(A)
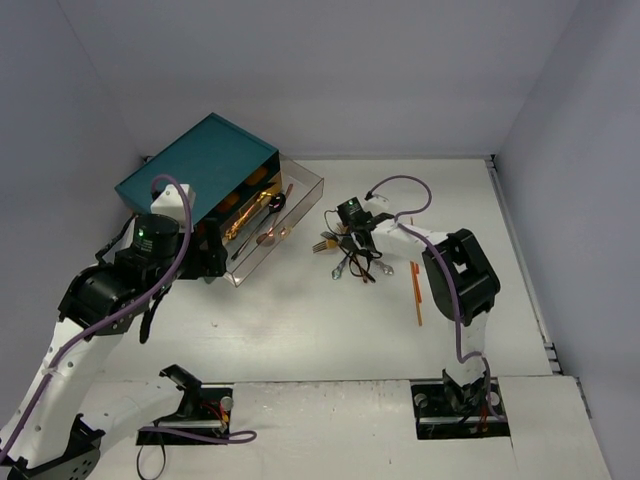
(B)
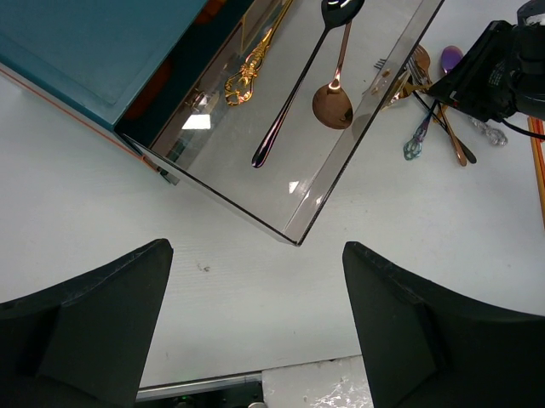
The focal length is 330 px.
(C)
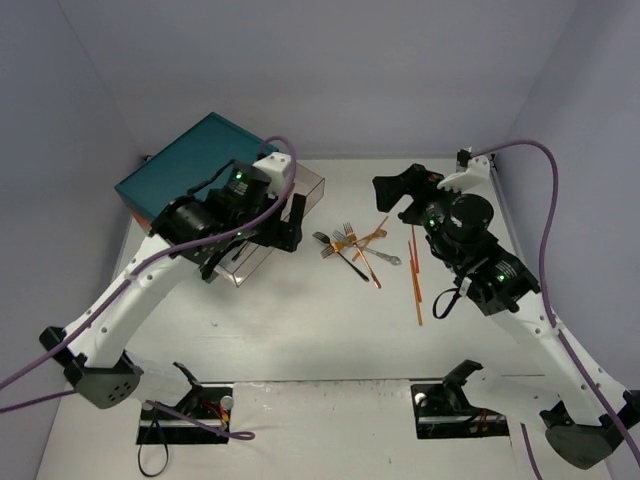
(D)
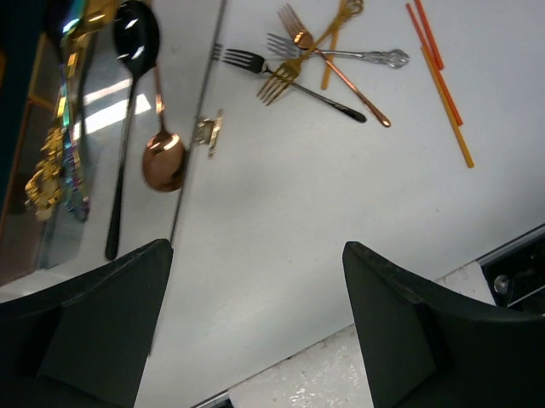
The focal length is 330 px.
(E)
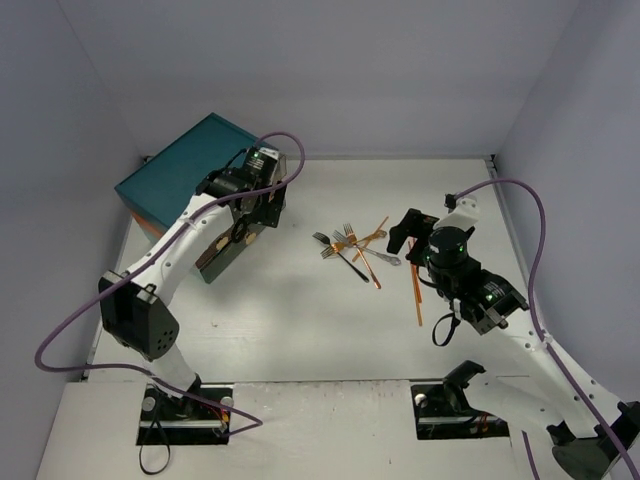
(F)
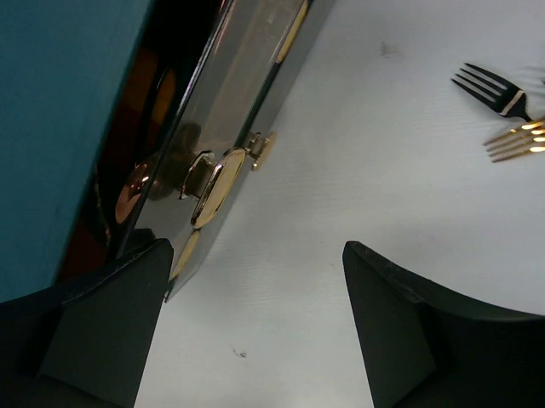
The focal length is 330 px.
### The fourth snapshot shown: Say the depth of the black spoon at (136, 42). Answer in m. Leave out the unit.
0.260

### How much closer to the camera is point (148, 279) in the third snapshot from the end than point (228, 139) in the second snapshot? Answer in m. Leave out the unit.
0.330

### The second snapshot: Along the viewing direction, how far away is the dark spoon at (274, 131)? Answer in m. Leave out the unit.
0.305

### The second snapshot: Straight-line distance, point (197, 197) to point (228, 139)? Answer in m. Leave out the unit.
0.089

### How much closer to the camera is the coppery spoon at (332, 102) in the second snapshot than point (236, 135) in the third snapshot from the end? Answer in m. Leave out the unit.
0.146

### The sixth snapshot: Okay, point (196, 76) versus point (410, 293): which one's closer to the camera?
point (410, 293)

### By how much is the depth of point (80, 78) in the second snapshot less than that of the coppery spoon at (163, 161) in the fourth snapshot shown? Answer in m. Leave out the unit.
0.059

